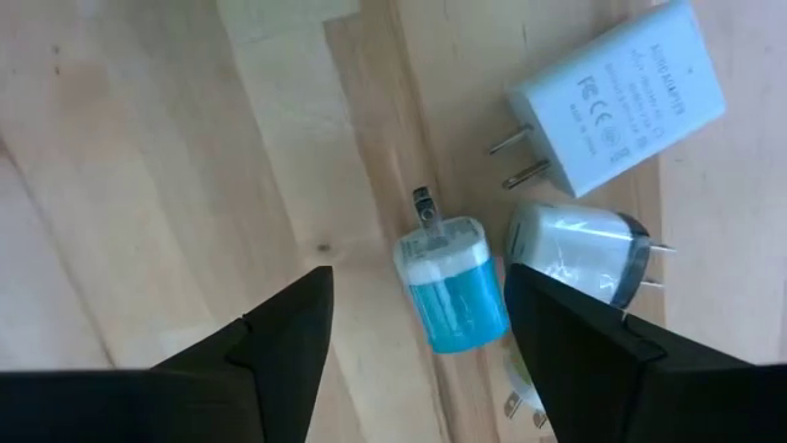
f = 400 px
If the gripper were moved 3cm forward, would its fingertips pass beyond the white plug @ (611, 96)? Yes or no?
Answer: Yes.
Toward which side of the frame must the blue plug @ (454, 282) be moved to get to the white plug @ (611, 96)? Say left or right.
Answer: Right.
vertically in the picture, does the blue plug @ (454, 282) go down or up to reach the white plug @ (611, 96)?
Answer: Up.
